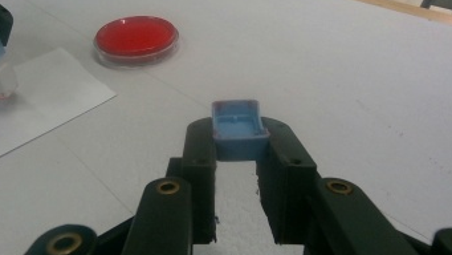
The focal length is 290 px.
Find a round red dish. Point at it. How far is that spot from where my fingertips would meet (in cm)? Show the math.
Where the fingertips would meet: pixel (233, 142), depth ~ 11.2 cm
Round red dish: pixel (135, 40), depth ~ 26.9 cm
Ahead = object depth - fingertip depth = 26.9 - 11.2 = 15.7 cm
Right of the fingertips ~ -7.9 cm
Down from the fingertips ~ -8.6 cm
Total distance = sqrt(ahead**2 + right**2 + down**2) = sqrt(15.7**2 + (-7.9)**2 + (-8.6)**2) = 19.6 cm
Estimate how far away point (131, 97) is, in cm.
22.8
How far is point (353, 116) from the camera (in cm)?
21.4
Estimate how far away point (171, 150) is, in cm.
18.8
